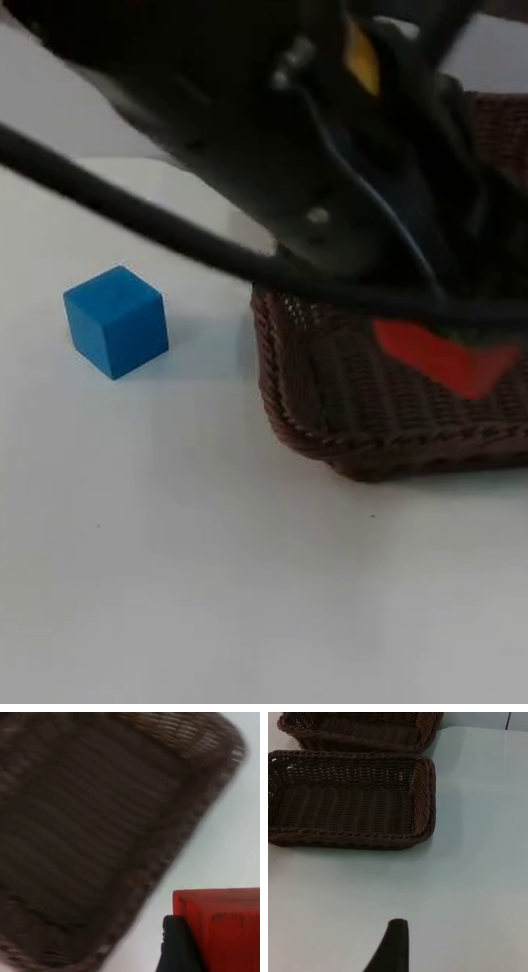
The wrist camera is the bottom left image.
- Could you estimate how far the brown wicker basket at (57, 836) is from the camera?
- Close to 0.313 m.
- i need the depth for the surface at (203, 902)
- Maybe 0.102 m.
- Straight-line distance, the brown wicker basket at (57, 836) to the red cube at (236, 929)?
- Just about 0.249 m.
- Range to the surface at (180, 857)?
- I'd say 0.330 m.
